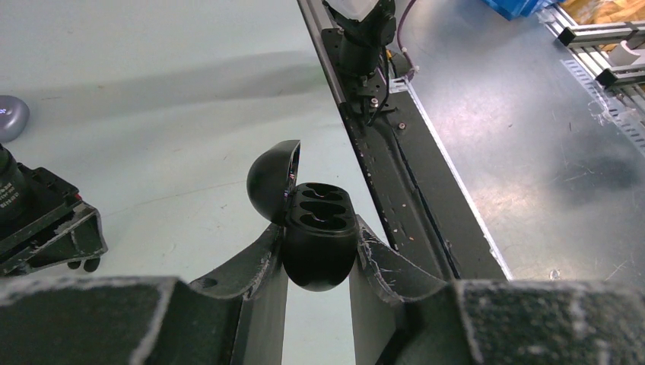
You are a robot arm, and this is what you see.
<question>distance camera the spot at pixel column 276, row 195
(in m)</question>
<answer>0.106 meters or so.</answer>
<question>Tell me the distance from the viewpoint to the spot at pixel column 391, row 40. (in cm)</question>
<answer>The depth is 45.3 centimeters.</answer>
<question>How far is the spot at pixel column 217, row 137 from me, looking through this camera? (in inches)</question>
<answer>Its depth is about 17.6 inches.</answer>
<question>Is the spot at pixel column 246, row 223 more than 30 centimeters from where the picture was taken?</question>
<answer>Yes.</answer>
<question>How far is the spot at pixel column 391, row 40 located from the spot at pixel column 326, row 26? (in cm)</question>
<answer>Straight line: 19.1 centimeters.</answer>
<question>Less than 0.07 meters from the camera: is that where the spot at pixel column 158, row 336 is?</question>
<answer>Yes.</answer>
